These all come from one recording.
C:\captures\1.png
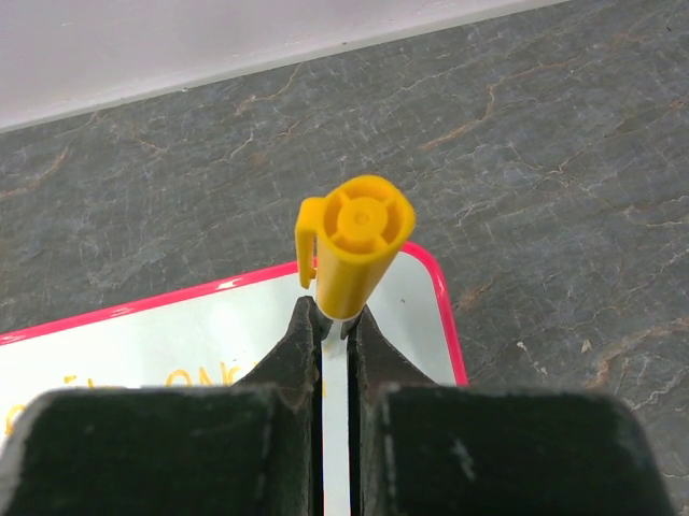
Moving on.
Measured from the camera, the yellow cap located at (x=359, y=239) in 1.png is 6.0 centimetres away.
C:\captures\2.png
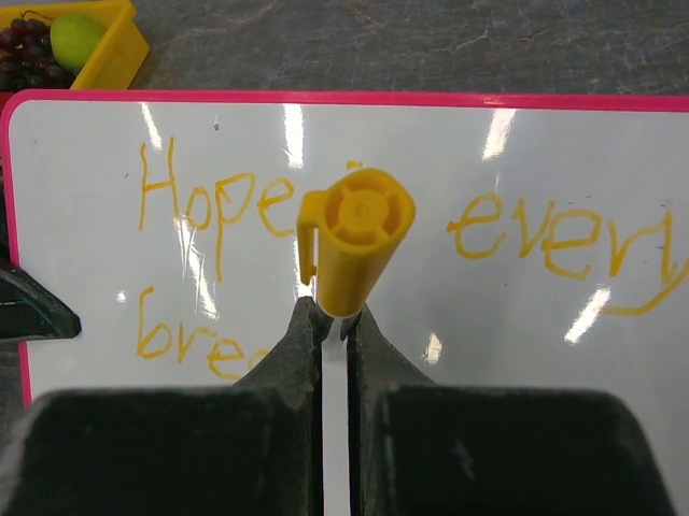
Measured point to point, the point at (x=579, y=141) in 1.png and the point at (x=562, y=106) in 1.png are 4.4 centimetres apart.
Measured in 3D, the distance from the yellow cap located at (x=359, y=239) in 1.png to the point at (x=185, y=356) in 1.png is 18.7 centimetres.
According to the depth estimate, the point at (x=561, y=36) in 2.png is 41.9 centimetres from the camera.
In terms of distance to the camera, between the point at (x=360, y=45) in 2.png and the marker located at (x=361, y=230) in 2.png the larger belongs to the point at (x=360, y=45) in 2.png.
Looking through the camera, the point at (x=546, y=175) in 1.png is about 39.1 centimetres away.
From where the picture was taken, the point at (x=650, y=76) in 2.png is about 37.7 centimetres away.
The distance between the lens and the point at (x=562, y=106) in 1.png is 41.5 centimetres.
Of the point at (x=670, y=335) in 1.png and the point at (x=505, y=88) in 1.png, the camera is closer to the point at (x=670, y=335) in 1.png.
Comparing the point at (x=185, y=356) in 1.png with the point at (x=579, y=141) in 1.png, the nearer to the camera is the point at (x=185, y=356) in 1.png.
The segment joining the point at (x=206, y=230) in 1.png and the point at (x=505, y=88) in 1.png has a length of 35.5 centimetres.
